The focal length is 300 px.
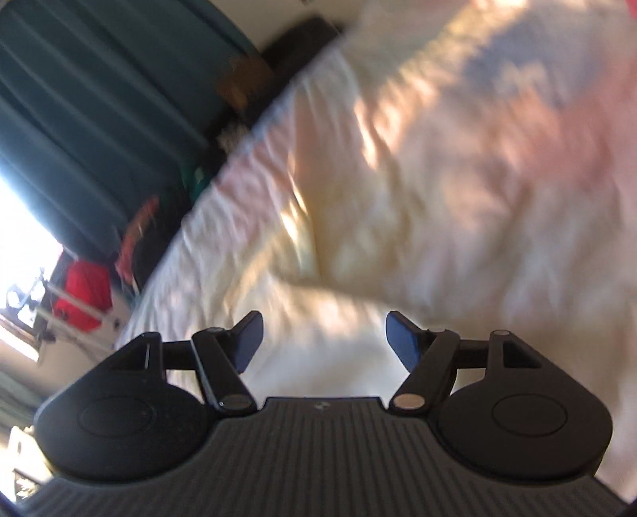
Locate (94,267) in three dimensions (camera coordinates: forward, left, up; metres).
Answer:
(1.022, 1.021, -0.068)

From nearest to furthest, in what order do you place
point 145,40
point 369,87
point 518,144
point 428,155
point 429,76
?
1. point 518,144
2. point 428,155
3. point 429,76
4. point 369,87
5. point 145,40

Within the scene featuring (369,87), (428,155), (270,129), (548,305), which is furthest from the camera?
(270,129)

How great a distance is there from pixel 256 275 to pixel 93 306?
119.8cm

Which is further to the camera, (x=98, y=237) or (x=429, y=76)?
(x=98, y=237)

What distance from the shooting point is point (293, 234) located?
1.112 feet

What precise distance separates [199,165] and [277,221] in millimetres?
901

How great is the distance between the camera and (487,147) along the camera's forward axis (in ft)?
0.751

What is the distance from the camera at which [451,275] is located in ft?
0.638

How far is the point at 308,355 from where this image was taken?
234mm

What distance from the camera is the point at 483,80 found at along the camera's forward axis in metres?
0.276

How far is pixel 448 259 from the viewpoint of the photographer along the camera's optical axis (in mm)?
203

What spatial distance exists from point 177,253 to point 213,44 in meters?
1.414

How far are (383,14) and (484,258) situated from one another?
821mm

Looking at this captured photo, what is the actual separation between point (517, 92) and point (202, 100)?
1.555m

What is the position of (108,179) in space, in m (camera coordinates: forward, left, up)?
(1.178, 1.094, 0.364)

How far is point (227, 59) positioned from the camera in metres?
1.346

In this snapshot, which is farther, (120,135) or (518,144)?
(120,135)

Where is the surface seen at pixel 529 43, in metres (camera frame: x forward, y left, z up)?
(0.258, -0.285, 0.289)

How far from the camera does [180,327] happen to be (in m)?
0.401

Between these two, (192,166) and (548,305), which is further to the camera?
(192,166)

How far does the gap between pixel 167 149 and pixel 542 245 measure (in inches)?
63.09

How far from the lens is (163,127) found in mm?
1279
